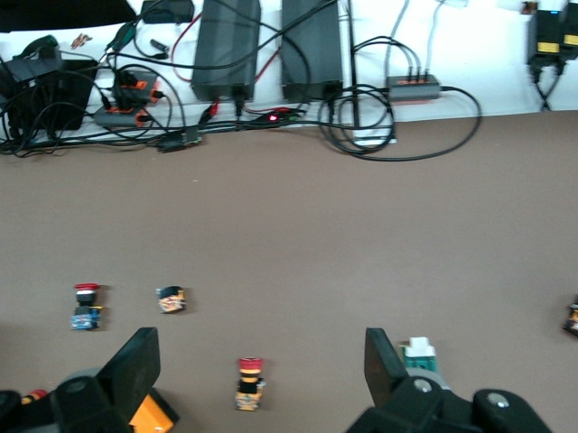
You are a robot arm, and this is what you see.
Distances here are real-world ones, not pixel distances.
straight-line distance the spot at pixel <113, 205> to the spot at pixel <397, 263>: 21.4 inches
3D dist the spot at pixel <86, 267> to the spot at pixel <120, 109>: 12.8 inches
the spot at pixel <252, 158> range from camera: 26.6 inches
